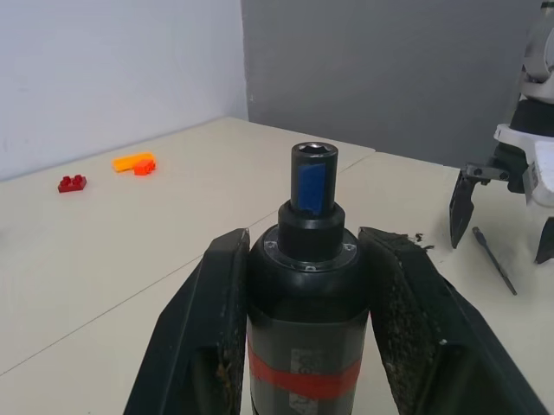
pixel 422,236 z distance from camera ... 350mm
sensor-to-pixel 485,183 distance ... 302mm
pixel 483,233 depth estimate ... 348mm
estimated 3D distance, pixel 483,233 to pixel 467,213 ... 60mm
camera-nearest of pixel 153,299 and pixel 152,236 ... pixel 153,299
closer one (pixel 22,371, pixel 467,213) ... pixel 22,371
